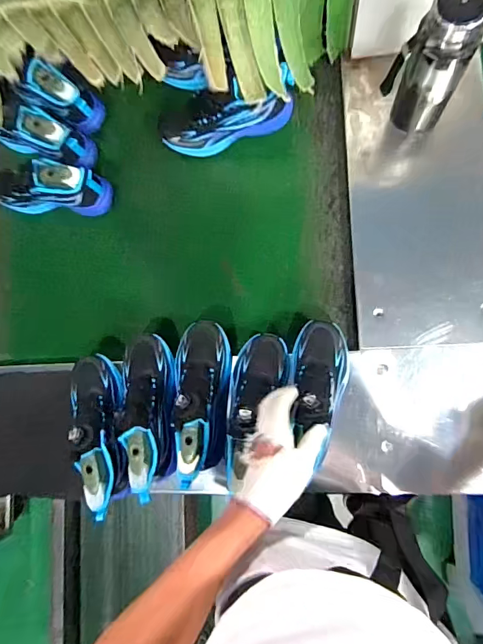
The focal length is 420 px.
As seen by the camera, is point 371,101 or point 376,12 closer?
point 376,12

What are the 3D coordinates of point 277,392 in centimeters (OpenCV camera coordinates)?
(4.9, 9.6, 57.8)

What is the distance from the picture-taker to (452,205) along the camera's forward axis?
71.0cm

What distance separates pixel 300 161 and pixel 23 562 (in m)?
1.545

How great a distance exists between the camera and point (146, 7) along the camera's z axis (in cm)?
65.4

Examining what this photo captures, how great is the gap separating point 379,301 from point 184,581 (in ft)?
1.683

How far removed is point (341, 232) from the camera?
2.511 ft

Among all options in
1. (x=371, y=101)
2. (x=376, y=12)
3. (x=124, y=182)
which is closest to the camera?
(x=376, y=12)

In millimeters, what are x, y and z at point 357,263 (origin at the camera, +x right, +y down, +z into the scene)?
(202, -102, 739)

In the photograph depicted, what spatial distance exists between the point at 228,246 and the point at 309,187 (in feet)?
0.620

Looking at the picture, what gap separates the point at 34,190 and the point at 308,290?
53.2 centimetres

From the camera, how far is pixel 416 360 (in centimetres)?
71.4

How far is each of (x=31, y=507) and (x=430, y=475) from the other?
1.349 meters

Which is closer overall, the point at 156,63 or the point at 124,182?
the point at 156,63

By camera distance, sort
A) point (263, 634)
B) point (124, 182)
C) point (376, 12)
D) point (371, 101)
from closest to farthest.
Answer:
1. point (263, 634)
2. point (376, 12)
3. point (371, 101)
4. point (124, 182)

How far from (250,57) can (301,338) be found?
1.507 ft

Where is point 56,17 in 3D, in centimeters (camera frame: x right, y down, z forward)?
(-29.3, -48.2, 67.0)

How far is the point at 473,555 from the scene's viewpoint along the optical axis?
100.9 centimetres

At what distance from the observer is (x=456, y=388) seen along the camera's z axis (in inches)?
27.38

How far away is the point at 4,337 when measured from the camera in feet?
2.955

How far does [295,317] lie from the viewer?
0.781 meters

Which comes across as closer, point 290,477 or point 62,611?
point 290,477

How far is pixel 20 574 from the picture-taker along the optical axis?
144.8 cm
